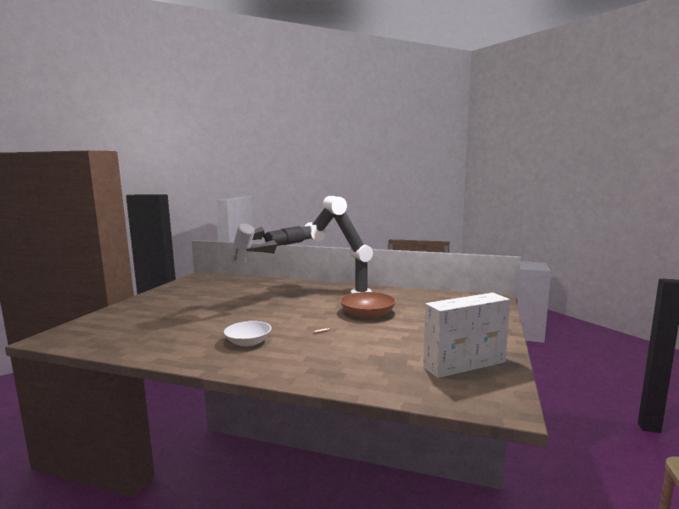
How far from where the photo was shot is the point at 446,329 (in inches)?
41.28

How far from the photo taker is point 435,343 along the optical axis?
3.481 ft

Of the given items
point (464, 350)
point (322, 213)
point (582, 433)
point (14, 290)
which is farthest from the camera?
point (582, 433)

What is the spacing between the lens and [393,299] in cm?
152.4

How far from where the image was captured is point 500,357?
1136 millimetres

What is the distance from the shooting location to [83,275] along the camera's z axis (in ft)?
5.53

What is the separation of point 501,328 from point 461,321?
0.13 meters

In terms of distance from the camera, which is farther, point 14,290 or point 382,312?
point 14,290

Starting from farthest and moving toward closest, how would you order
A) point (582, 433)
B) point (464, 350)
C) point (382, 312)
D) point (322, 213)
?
point (582, 433) > point (322, 213) > point (382, 312) > point (464, 350)

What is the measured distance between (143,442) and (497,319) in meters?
1.63

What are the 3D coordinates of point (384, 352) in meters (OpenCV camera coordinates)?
(0.124, 0.273, 1.215)

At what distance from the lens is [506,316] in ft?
3.66

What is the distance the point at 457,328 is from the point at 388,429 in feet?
3.67

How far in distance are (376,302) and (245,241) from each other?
52.5 centimetres

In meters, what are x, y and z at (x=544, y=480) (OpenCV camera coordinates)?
(0.908, 1.002, 1.932)

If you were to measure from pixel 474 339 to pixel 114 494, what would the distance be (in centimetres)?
174.0

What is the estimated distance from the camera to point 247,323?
1.35m

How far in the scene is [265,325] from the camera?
133.3cm

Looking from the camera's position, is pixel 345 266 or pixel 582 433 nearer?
pixel 345 266

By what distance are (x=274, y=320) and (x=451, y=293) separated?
718 mm

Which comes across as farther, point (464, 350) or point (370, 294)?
point (370, 294)

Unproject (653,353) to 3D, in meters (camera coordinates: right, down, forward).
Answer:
(1.572, 0.496, 2.186)

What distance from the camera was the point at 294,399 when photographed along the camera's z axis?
3.310 feet
